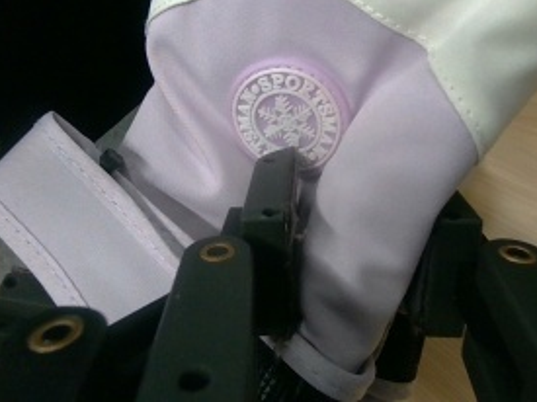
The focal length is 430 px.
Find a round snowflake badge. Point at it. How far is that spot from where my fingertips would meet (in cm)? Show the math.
Where the fingertips would meet: at (333, 192), depth: about 11.2 cm
Round snowflake badge: at (284, 106), depth: about 8.8 cm
Ahead = object depth - fingertip depth = 8.8 - 11.2 = -2.4 cm
Right of the fingertips: about -1.2 cm
Down from the fingertips: about -1.9 cm
Straight-line distance = sqrt(ahead^2 + right^2 + down^2) = sqrt((-2.4)^2 + (-1.2)^2 + (-1.9)^2) = 3.3 cm
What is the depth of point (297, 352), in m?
0.08
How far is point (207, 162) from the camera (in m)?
0.10
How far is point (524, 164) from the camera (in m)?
0.28
